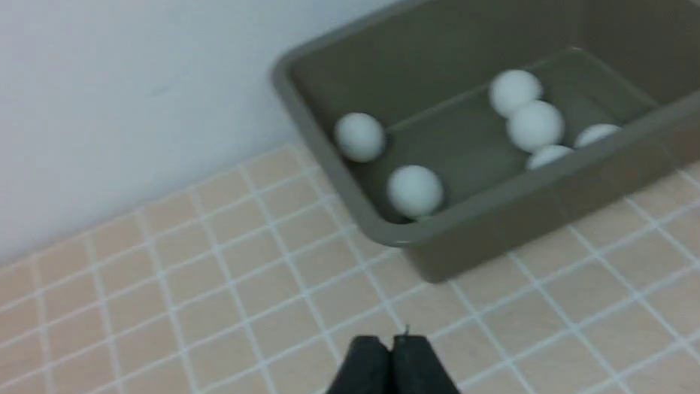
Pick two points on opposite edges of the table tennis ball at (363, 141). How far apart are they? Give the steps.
Real span ≈ 4.1 cm
Opposite edges: (347, 114), (373, 159)
Span in the image = √((373 - 347)² + (159 - 114)²) = 52 px
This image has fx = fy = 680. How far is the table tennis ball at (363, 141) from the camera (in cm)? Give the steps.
Depth = focal length × real span / span in the image = 680 × 4.1 / 52 = 53.6 cm
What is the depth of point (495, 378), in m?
0.41
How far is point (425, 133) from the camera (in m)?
0.57
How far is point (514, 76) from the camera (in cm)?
53.8
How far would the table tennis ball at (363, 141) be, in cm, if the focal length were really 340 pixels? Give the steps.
Depth = focal length × real span / span in the image = 340 × 4.1 / 52 = 26.8 cm
